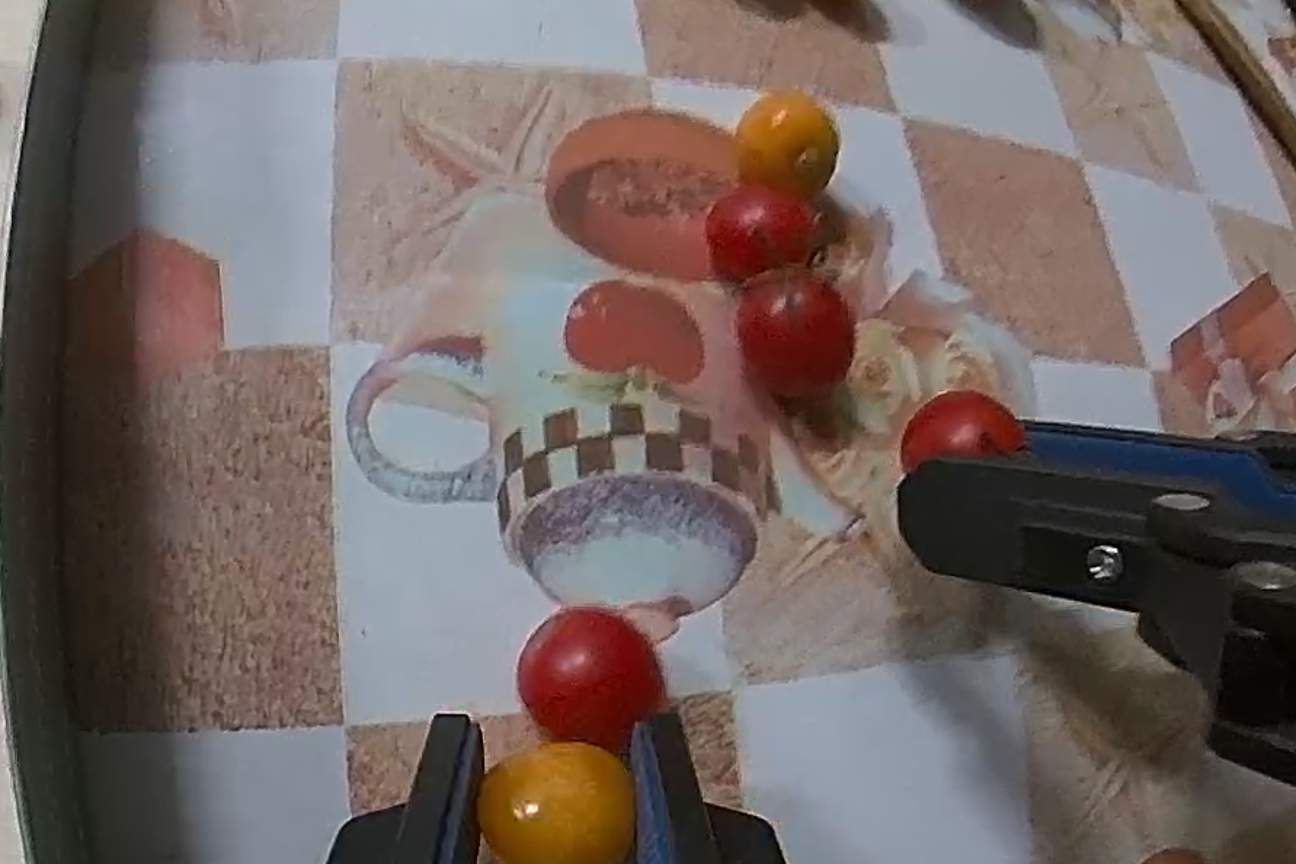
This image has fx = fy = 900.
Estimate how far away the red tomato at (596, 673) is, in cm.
13.4
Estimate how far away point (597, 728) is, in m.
0.131
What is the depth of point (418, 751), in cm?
13.8
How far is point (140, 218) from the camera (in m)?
0.146
